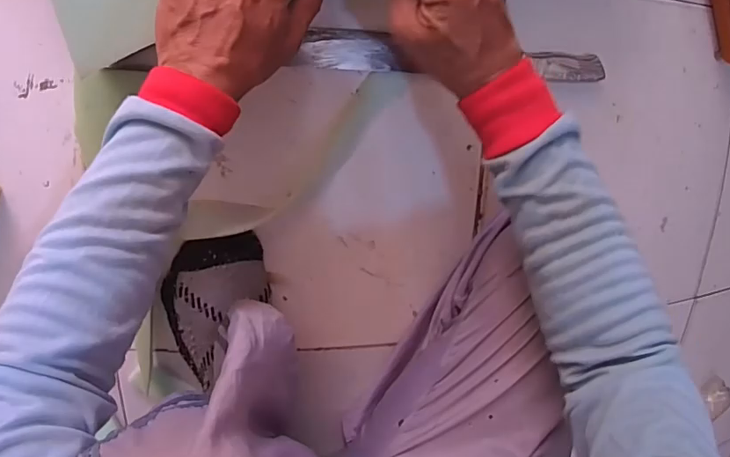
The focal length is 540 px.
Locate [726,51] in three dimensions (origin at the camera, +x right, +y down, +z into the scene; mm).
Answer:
(472, -190, 545)

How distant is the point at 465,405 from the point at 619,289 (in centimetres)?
18.0

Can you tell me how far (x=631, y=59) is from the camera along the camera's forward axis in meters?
0.552

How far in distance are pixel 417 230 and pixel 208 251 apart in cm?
21.5

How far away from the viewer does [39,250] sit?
0.300 metres

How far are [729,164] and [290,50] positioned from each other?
63.9cm

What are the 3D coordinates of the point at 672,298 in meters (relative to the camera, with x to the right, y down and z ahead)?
(0.454, 0.115, 0.696)

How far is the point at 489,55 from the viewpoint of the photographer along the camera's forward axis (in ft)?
1.080

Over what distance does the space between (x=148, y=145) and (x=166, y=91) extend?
0.122 ft

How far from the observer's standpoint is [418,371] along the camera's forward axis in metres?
0.514

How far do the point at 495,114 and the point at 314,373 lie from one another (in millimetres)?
387

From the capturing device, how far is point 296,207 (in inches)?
21.07

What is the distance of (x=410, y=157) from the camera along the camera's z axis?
0.539m

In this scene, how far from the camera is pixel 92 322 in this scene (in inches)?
11.79

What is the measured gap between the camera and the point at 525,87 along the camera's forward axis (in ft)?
1.112

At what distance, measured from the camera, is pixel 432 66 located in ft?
1.112

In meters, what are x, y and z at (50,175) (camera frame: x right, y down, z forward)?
(-0.310, -0.047, 0.473)
